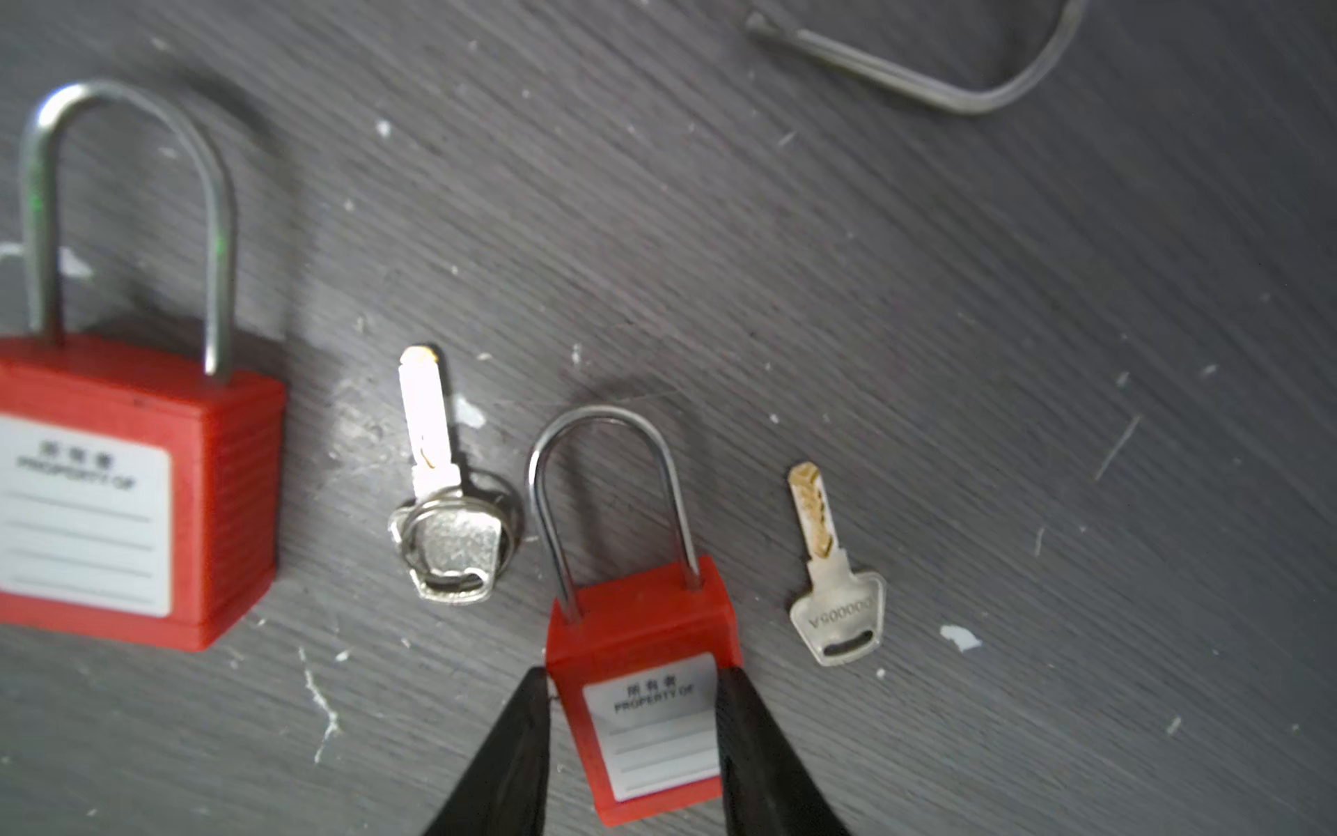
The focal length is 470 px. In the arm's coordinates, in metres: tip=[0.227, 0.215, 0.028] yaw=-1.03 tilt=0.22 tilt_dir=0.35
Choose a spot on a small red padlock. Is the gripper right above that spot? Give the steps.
Small red padlock: pixel (652, 635)
Going straight down, the gripper lands at: (633, 688)
Offset right in the picture ≈ 0.004 m
Offset up in the picture ≈ 0.012 m
Picture right, in the arm's axes = (cos(yaw), sin(yaw)) = (cos(-1.03), sin(-1.03)) = (0.515, -0.857)
Picture up, in the arm's axes = (-sin(yaw), cos(yaw)) = (0.857, 0.515)
Move = offset right × picture right + offset up × picture up = 0.004 × (0.515, -0.857) + 0.012 × (0.857, 0.515) = (0.012, 0.003) m
Target = tip + move = (0.227, 0.215) + (0.012, 0.003) = (0.239, 0.218) m
Distance to move = √(0.012² + 0.003²) = 0.012 m
Lined up (within 0.02 m)? 0.012 < 0.02, so yes
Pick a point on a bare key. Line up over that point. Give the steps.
Bare key: pixel (833, 586)
Going straight down, the gripper lands at: (633, 688)
Offset right in the picture ≈ 0.049 m
Offset up in the picture ≈ 0.008 m
Picture right, in the arm's axes = (cos(yaw), sin(yaw)) = (cos(-1.03), sin(-1.03)) = (0.515, -0.857)
Picture up, in the arm's axes = (-sin(yaw), cos(yaw)) = (0.857, 0.515)
Move = offset right × picture right + offset up × picture up = 0.049 × (0.515, -0.857) + 0.008 × (0.857, 0.515) = (0.032, -0.038) m
Target = tip + move = (0.227, 0.215) + (0.032, -0.038) = (0.259, 0.177) m
Distance to move = √(0.032² + (-0.038)²) = 0.050 m
Lined up before the move (within 0.02 m)? 0.050 ≥ 0.02, so no
